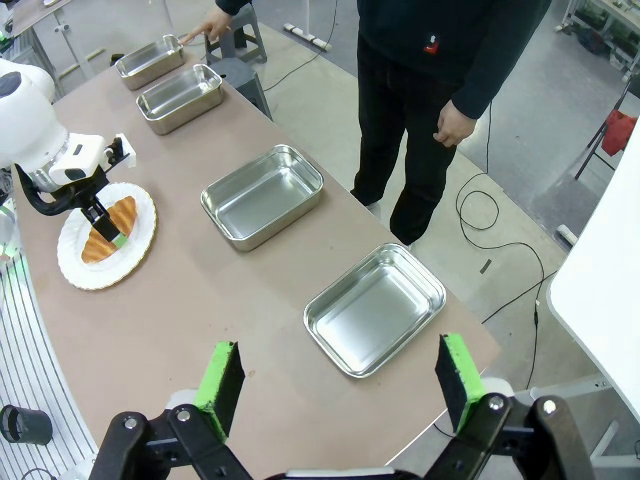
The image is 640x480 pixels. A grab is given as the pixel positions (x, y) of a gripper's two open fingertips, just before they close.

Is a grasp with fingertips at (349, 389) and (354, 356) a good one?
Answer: Yes

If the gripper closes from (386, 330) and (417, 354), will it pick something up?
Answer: Yes

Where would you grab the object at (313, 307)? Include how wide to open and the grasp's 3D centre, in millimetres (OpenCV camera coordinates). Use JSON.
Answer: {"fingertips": [[390, 326], [416, 355]], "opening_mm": 58, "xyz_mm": [118, 134, 496]}

